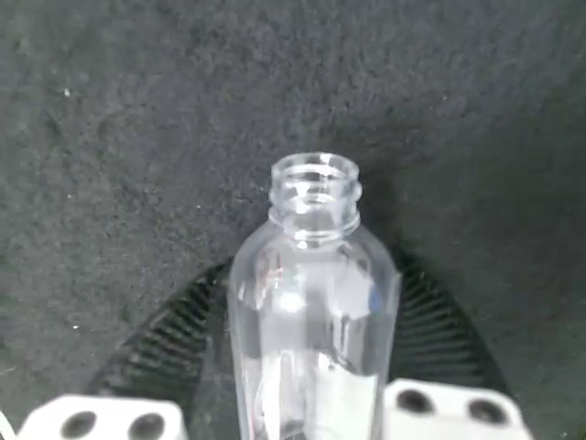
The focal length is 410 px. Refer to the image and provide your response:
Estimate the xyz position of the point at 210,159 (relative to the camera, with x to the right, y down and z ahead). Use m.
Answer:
(-0.021, -0.015, 0.112)

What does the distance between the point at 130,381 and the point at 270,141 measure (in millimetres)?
64

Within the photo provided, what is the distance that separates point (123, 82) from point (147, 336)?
6.2cm

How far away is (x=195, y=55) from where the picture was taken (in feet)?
0.326

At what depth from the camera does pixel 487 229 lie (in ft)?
0.377

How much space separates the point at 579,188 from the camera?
0.107 metres

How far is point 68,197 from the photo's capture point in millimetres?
122

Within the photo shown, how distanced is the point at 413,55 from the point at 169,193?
7.3cm

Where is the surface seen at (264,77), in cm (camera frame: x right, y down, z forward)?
(-0.6, -3.4, 10.1)

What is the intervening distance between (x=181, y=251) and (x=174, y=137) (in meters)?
0.036

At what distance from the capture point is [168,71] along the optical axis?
102 millimetres

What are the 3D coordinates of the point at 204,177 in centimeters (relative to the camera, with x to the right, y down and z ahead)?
(-2.3, -1.1, 11.5)

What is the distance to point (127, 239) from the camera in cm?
12.7

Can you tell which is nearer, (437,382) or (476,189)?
(437,382)

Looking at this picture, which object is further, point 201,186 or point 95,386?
point 201,186

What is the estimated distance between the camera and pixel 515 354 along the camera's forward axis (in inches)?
5.33

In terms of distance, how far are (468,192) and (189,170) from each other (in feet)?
0.247

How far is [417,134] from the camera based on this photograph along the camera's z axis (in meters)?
0.104

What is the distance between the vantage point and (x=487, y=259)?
11.9 cm

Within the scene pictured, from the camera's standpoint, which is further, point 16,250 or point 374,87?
point 16,250
